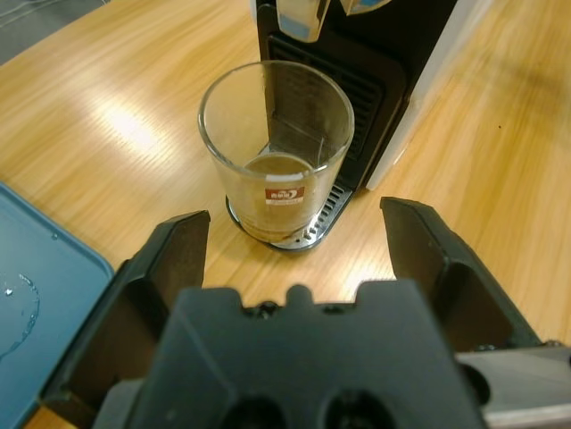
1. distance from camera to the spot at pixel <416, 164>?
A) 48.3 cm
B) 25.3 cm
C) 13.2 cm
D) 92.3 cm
B) 25.3 cm
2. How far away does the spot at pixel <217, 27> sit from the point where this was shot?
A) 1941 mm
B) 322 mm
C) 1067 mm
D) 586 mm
B) 322 mm
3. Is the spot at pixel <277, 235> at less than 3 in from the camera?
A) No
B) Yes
A) No
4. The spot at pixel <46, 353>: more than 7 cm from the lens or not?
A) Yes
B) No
A) Yes
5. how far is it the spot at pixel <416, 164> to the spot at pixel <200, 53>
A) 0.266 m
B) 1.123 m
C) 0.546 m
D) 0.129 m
A) 0.266 m
